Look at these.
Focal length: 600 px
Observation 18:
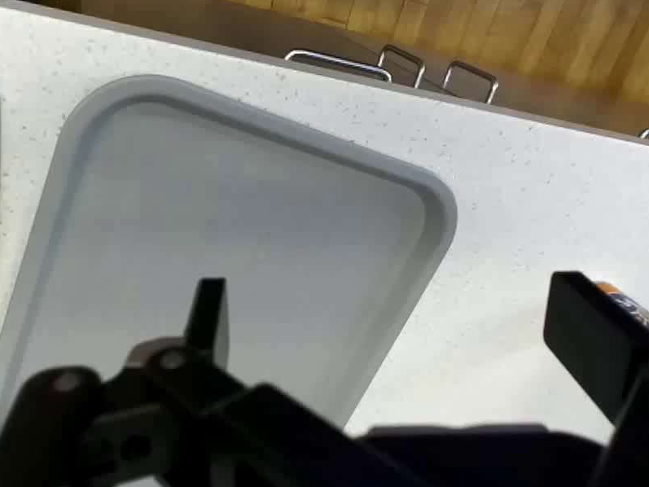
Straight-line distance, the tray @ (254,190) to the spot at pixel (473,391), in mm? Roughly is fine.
~334 mm
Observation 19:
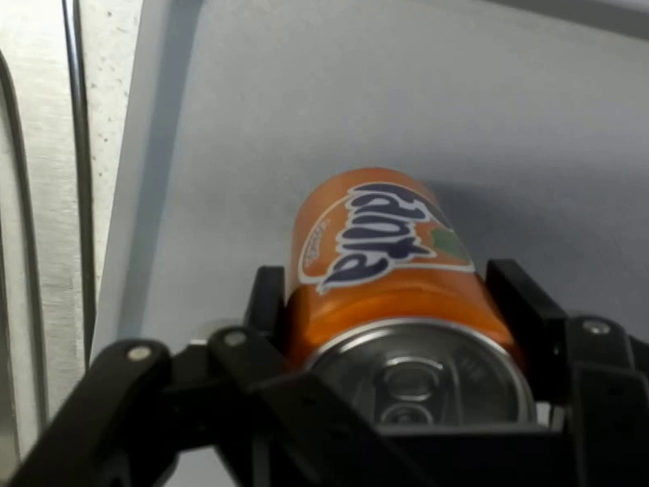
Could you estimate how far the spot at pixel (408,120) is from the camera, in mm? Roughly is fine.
~266 mm
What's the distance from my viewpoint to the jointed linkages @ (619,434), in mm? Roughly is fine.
~90 mm
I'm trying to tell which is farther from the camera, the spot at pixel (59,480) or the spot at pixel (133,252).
The spot at pixel (133,252)
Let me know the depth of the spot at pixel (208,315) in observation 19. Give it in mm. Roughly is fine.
~295 mm
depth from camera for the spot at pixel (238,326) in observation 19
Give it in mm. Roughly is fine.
~125 mm
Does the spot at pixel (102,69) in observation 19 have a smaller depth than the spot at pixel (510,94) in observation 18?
Yes
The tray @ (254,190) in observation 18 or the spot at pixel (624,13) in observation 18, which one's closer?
The tray @ (254,190) in observation 18
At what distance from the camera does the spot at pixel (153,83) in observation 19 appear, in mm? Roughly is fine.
~240 mm
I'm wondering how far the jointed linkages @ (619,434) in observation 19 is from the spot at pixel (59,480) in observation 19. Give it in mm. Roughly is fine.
~80 mm
